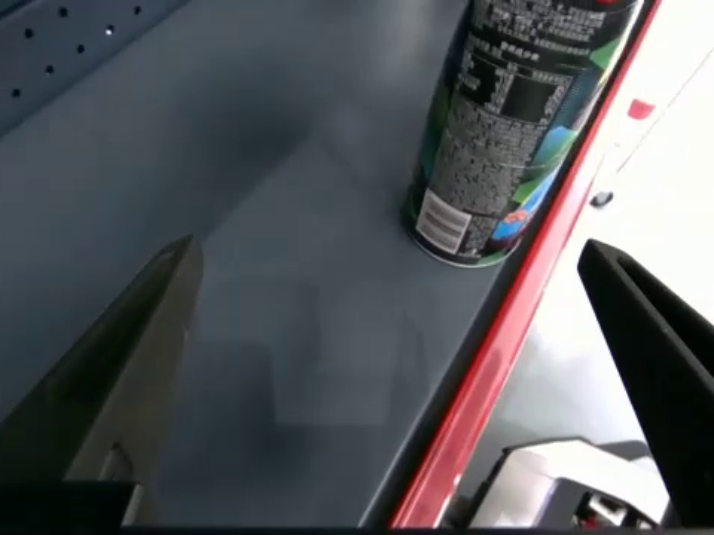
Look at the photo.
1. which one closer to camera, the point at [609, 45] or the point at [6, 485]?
The point at [6, 485]
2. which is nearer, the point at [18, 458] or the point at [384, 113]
The point at [18, 458]
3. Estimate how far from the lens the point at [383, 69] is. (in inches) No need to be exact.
13in
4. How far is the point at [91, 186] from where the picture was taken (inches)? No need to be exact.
11in
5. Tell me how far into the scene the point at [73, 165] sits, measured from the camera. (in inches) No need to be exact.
11in
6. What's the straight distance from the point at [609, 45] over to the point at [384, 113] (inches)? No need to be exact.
7in
